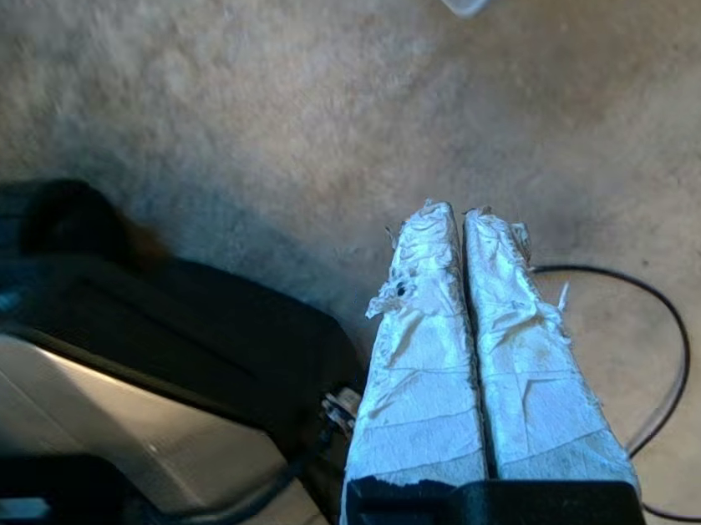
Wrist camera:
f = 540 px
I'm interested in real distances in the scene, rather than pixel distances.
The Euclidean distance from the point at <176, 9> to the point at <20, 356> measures 11 in.
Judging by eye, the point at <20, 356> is 12 in from the camera.
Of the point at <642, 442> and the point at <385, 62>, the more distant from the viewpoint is the point at <642, 442>.
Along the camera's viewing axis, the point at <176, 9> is 17 in out.
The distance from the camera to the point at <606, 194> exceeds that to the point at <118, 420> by 6 in.
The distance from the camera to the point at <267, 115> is 19 in.
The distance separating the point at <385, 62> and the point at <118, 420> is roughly 13 in.
